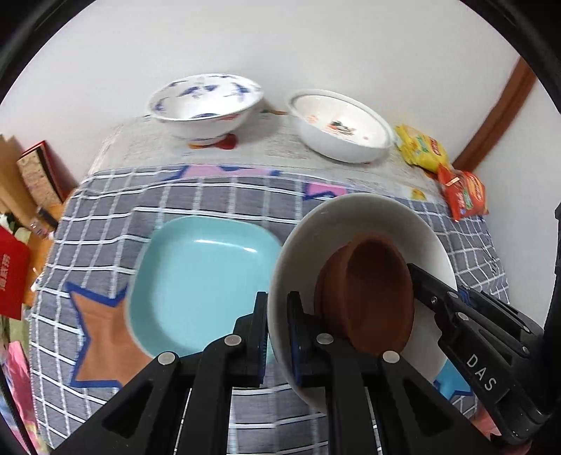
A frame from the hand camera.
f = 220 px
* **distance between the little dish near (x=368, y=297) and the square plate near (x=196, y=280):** 158 millimetres
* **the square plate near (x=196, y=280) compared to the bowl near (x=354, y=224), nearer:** the bowl
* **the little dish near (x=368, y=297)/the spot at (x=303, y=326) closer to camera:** the spot at (x=303, y=326)
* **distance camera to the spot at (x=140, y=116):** 331 millimetres
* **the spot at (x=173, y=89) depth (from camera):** 272 millimetres
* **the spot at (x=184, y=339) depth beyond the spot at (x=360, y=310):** 61 millimetres
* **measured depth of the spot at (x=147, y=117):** 330 millimetres
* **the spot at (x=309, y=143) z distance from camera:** 304 millimetres
